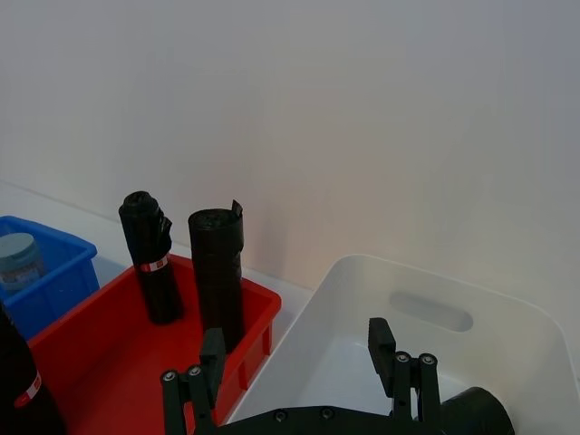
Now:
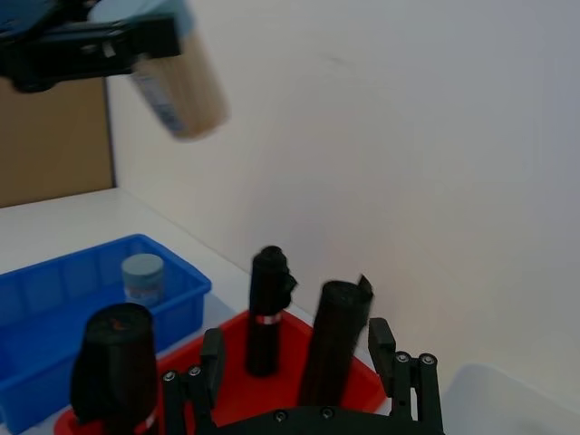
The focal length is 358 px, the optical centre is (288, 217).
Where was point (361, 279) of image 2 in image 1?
[233, 204]
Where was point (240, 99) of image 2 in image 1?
[79, 43]
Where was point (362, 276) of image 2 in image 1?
[234, 201]
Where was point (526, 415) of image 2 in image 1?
[395, 287]
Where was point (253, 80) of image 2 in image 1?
[85, 17]
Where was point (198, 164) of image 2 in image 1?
[59, 128]
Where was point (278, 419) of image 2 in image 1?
on the gripper
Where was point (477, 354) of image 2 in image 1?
[357, 249]
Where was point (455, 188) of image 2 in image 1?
[305, 97]
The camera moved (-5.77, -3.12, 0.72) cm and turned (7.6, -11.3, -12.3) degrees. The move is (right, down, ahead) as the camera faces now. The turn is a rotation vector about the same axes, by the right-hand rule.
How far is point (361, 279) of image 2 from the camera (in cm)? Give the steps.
Match in image 1: (233, 204)
Lens distortion: small
Without the rotation = (233, 204) rotated by (-7.6, 11.3, 12.3) degrees = (302, 247)
Shift in x = 302 - 361 = -59 px
Pixels from centre = 302 - 288 = 14 px
Depth = (focal length * move right - pixels from centre * move ahead) / shift = (358 * (-5.77) - 14 * 0.72) / (-59) = (-2065.66 - 10.08) / (-59) = -2075.74 / (-59) = 35.2 cm
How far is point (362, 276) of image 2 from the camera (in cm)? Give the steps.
Match in image 1: (234, 201)
Lens distortion: small
Without the rotation = (234, 201) rotated by (-7.6, 11.3, 12.3) degrees = (304, 245)
Shift in x = 304 - 362 = -58 px
Pixels from centre = 304 - 288 = 16 px
Depth = (focal length * move right - pixels from centre * move ahead) / shift = (358 * (-5.77) - 16 * 0.72) / (-58) = (-2065.66 - 11.52) / (-58) = -2077.18 / (-58) = 35.8 cm
